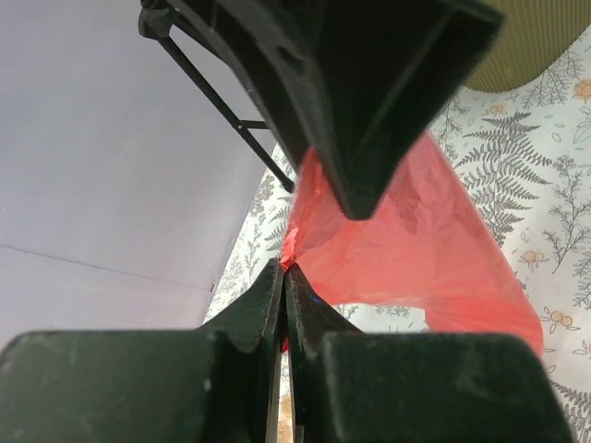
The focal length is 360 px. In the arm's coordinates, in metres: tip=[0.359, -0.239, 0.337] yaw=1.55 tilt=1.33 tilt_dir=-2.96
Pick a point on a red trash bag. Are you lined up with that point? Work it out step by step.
Red trash bag: at (426, 253)
Going straight down, the gripper lands at: (477, 329)
Error right in the image: about 0.038 m, ignoring height (the point only appears left of the landing spot because of the viewpoint)
Error up in the image: about 0.014 m
Image right, in the arm's axes = (cos(yaw), sin(yaw)) = (cos(1.55), sin(1.55)) = (0.021, 1.000)
Image up, in the arm's axes = (-sin(yaw), cos(yaw)) = (-1.000, 0.021)
Move = error right * image right + error up * image up = 0.038 * (0.021, 1.000) + 0.014 * (-1.000, 0.021) = (-0.013, 0.038) m
Goal = tip + move = (0.359, -0.239) + (-0.013, 0.038) = (0.346, -0.201) m
Length of the move = sqrt((-0.013)^2 + 0.038^2) = 0.040 m
Lined up (within 0.02 m)? 0.040 >= 0.02, so no
